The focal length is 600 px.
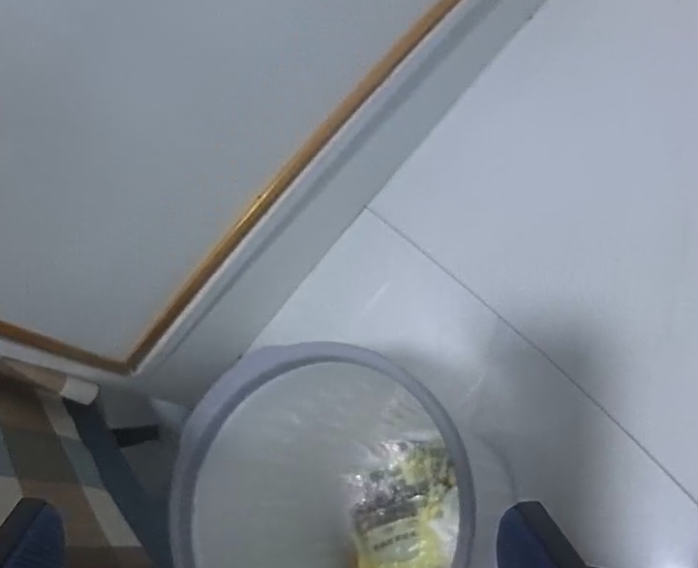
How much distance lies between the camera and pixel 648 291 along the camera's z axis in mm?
492

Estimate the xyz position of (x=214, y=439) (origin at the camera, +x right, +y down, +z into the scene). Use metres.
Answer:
(-0.088, 0.103, 0.379)

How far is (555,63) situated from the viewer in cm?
60.7

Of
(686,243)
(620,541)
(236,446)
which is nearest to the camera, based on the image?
(236,446)

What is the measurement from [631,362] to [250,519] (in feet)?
1.13

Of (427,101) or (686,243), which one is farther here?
(427,101)

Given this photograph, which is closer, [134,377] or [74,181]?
[74,181]

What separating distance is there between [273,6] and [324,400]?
0.31m

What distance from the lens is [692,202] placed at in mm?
495

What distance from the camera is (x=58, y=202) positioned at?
1.349 feet

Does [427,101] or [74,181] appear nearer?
[74,181]

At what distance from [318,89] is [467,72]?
206 millimetres

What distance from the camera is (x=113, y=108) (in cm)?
39.7

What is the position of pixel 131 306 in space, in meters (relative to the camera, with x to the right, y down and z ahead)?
(-0.201, 0.019, 0.527)

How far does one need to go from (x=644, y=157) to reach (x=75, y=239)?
52.5cm

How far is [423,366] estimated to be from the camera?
570mm

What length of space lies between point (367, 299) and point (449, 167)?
0.550ft

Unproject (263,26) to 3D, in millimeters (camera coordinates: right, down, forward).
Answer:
(-62, -204, 437)

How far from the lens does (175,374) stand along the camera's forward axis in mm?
614

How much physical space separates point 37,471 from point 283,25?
0.41 meters

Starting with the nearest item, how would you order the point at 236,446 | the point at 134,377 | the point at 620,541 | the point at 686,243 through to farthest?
1. the point at 236,446
2. the point at 620,541
3. the point at 686,243
4. the point at 134,377

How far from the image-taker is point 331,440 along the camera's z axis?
19.73 inches

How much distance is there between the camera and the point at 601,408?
0.48 meters
